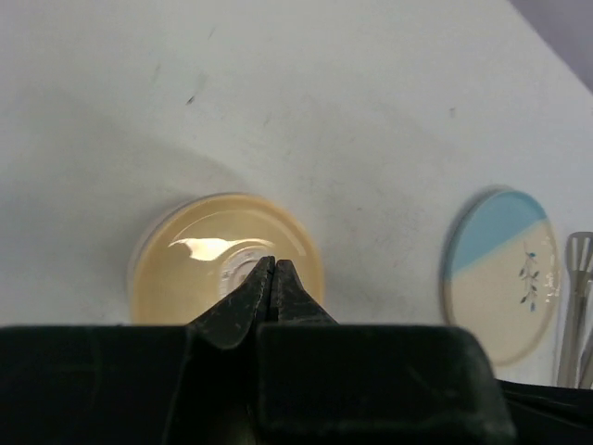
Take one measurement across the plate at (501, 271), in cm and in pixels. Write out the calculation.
Real size ≈ 20.3 cm
Edges: (501, 192), (501, 364)
Size in the image = 364 − 192 = 172 px
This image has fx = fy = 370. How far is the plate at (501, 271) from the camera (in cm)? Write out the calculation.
Distance = focal length × real size / size in the image = 370 × 20.3 / 172 = 43.7 cm
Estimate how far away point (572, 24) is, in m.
0.442
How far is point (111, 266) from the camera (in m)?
0.244
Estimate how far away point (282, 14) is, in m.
0.297
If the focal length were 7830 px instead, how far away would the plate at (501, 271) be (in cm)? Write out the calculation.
Distance = focal length × real size / size in the image = 7830 × 20.3 / 172 = 924.1 cm
